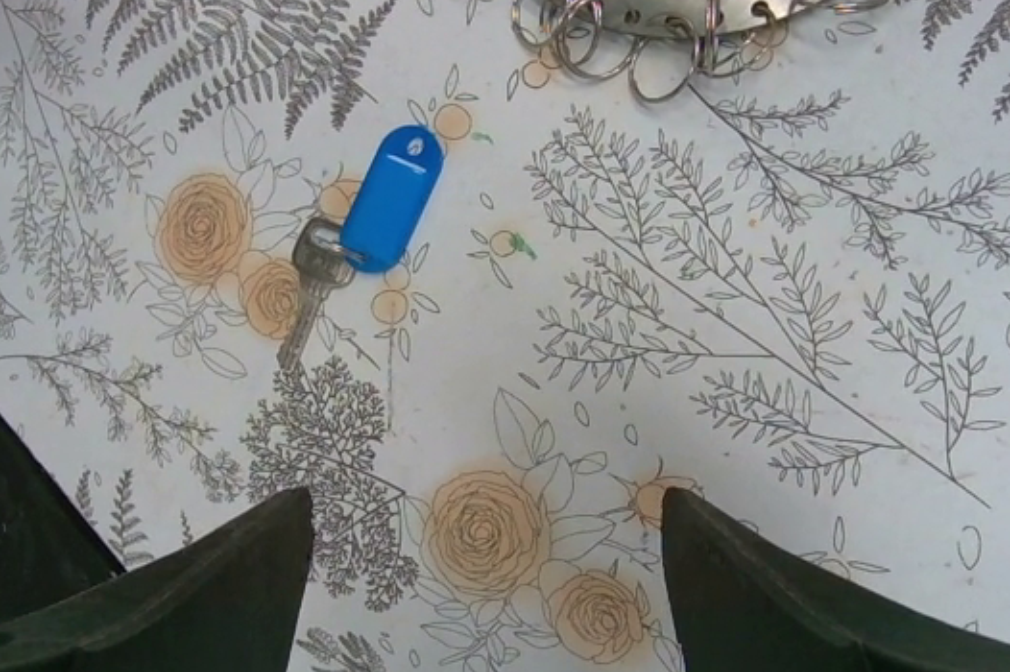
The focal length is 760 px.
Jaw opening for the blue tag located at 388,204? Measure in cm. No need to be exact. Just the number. 2
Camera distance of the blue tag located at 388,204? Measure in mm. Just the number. 237
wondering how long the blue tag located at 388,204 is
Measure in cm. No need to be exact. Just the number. 5
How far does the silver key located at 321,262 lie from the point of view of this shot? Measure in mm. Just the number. 250
